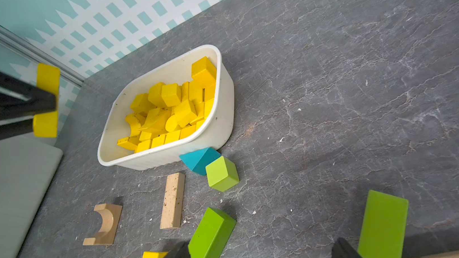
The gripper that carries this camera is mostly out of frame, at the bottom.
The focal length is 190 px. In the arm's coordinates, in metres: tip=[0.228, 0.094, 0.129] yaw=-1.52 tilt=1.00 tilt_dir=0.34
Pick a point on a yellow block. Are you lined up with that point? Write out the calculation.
Yellow block: pixel (203, 70)
Going straight down, the gripper lands at: (308, 255)
Offset right in the image ≈ -0.123 m
Offset up in the image ≈ 0.238 m
Image right, in the arm's axes = (cos(yaw), sin(yaw)) = (cos(-1.52), sin(-1.52)) = (0.051, -0.999)
Image up, in the arm's axes = (-sin(yaw), cos(yaw)) = (0.999, 0.051)
Move = offset right × image right + offset up × image up = -0.123 × (0.051, -0.999) + 0.238 × (0.999, 0.051) = (0.231, 0.135) m
New position = tip + move = (0.228, 0.094) + (0.231, 0.135) = (0.459, 0.229) m
Length of the move = √(0.231² + 0.135²) = 0.268 m
Lined up (within 0.02 m)? 0.268 ≥ 0.02, so no
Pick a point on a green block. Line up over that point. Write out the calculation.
Green block: pixel (385, 214)
Going straight down, the gripper lands at: (308, 255)
Offset right in the image ≈ 0.073 m
Offset up in the image ≈ 0.029 m
Image right, in the arm's axes = (cos(yaw), sin(yaw)) = (cos(-1.52), sin(-1.52)) = (0.051, -0.999)
Image up, in the arm's axes = (-sin(yaw), cos(yaw)) = (0.999, 0.051)
Move = offset right × image right + offset up × image up = 0.073 × (0.051, -0.999) + 0.029 × (0.999, 0.051) = (0.033, -0.071) m
New position = tip + move = (0.228, 0.094) + (0.033, -0.071) = (0.261, 0.023) m
Length of the move = √(0.033² + (-0.071)²) = 0.078 m
Lined up before moving (within 0.02 m)? 0.078 ≥ 0.02, so no
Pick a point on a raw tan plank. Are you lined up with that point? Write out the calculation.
Raw tan plank: pixel (171, 214)
Going straight down, the gripper lands at: (308, 255)
Offset right in the image ≈ -0.185 m
Offset up in the image ≈ 0.046 m
Image right, in the arm's axes = (cos(yaw), sin(yaw)) = (cos(-1.52), sin(-1.52)) = (0.051, -0.999)
Image up, in the arm's axes = (-sin(yaw), cos(yaw)) = (0.999, 0.051)
Move = offset right × image right + offset up × image up = -0.185 × (0.051, -0.999) + 0.046 × (0.999, 0.051) = (0.037, 0.187) m
New position = tip + move = (0.228, 0.094) + (0.037, 0.187) = (0.265, 0.281) m
Length of the move = √(0.037² + 0.187²) = 0.191 m
Lined up (within 0.02 m)? 0.191 ≥ 0.02, so no
